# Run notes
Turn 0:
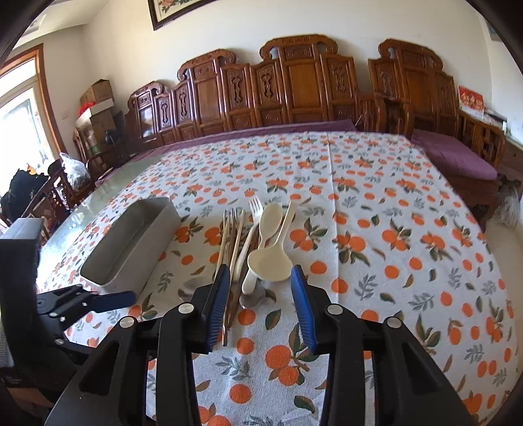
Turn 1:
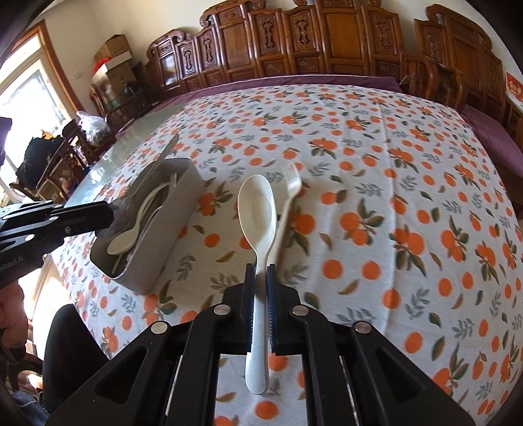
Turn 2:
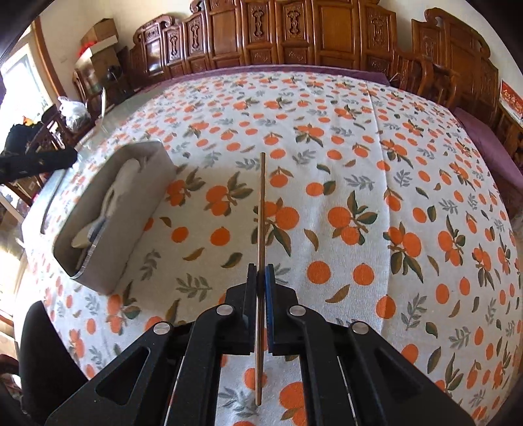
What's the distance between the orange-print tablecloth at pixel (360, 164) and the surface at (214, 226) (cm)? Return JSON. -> {"value_cm": 19.3}
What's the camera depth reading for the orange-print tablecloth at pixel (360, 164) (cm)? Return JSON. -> {"value_cm": 22.8}
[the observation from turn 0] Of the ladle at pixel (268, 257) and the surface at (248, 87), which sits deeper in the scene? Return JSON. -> {"value": "surface at (248, 87)"}
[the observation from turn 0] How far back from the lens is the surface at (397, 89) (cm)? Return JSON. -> {"value_cm": 84.8}
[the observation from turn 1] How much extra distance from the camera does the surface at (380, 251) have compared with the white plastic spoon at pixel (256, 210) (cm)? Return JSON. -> {"value_cm": 2.9}
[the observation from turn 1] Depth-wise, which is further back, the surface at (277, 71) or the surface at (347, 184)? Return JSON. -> {"value": "surface at (277, 71)"}
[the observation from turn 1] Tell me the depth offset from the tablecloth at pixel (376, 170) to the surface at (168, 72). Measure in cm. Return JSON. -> {"value_cm": 102.6}
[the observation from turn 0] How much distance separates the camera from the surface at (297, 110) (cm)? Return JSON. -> {"value_cm": 114.2}
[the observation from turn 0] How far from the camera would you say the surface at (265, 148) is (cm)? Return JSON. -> {"value_cm": 58.5}
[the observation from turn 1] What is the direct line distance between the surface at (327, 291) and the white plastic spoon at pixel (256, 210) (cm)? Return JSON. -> {"value_cm": 10.3}
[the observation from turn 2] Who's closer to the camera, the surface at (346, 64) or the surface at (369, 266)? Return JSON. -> {"value": "surface at (369, 266)"}
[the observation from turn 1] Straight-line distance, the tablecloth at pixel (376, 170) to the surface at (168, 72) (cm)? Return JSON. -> {"value_cm": 188.2}
